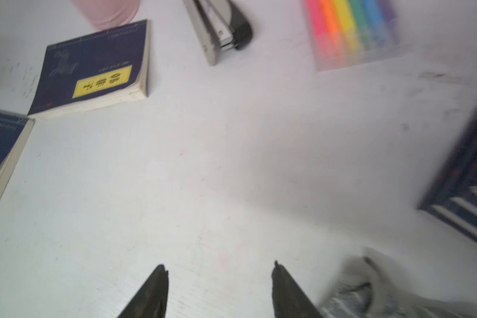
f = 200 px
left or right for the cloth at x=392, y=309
Right

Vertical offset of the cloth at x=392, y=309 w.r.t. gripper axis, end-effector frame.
Down: 3.2in

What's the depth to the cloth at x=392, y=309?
6.3in

